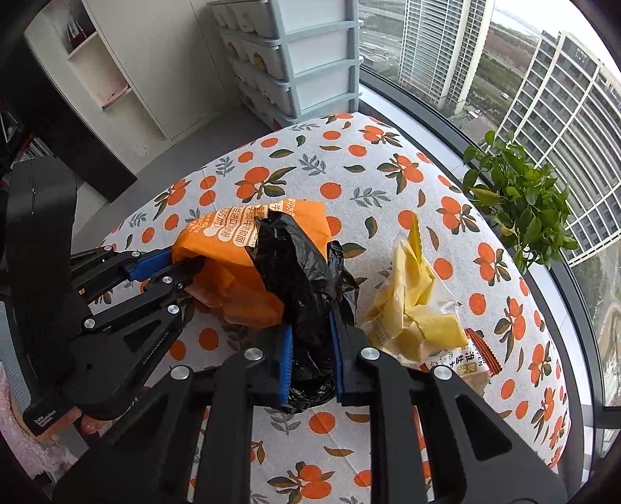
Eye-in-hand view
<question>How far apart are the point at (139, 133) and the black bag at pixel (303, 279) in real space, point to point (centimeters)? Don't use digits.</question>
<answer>One hundred fifty-eight centimetres.</answer>
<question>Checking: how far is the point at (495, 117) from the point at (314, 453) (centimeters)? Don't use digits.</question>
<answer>One hundred thirty-five centimetres.</answer>
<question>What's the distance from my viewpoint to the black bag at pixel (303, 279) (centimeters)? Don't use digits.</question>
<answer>Ten centimetres.</answer>
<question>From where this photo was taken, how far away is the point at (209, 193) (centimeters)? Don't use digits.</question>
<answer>Twenty-four centimetres.</answer>
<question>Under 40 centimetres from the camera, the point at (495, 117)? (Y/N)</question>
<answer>N.</answer>
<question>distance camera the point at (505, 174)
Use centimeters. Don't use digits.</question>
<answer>Fifty-one centimetres.</answer>
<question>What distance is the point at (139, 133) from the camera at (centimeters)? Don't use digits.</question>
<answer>One hundred five centimetres.</answer>
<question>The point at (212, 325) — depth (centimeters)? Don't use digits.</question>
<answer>Nineteen centimetres.</answer>
